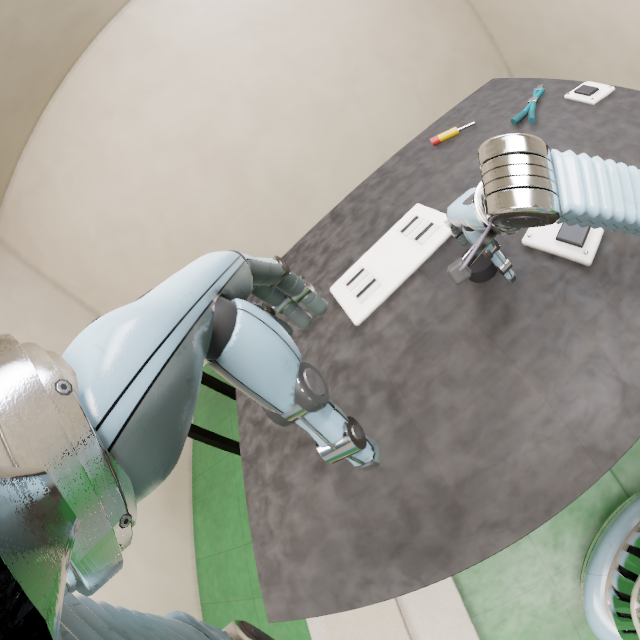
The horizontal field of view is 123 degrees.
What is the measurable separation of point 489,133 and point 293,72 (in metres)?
1.80

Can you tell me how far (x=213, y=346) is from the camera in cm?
10.1

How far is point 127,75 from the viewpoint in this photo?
4.327 ft

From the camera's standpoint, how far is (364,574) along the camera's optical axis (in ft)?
0.98

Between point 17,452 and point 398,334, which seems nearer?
point 17,452

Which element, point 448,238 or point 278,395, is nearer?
point 278,395

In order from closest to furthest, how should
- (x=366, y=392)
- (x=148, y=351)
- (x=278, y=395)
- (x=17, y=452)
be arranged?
(x=17, y=452) < (x=148, y=351) < (x=278, y=395) < (x=366, y=392)

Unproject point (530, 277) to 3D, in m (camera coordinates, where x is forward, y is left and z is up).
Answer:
(0.372, -0.319, 0.064)

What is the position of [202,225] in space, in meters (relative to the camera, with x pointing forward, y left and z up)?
(2.185, 0.941, 0.757)

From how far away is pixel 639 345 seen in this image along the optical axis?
0.21 m

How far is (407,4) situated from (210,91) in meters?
1.79

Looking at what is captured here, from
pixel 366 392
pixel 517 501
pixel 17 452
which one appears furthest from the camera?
pixel 366 392

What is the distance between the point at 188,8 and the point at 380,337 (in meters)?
2.56

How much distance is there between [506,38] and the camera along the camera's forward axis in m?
1.45

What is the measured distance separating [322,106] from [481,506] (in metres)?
2.44

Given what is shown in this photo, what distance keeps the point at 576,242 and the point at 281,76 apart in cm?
223.4

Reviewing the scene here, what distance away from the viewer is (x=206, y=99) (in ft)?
5.35

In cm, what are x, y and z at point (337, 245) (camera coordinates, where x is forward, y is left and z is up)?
(81.1, -4.9, 20.7)

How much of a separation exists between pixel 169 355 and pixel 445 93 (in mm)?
2955

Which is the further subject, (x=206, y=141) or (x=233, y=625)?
(x=206, y=141)

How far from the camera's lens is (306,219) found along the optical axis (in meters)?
2.38

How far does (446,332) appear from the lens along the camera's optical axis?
436mm

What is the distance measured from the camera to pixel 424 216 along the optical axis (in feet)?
1.96
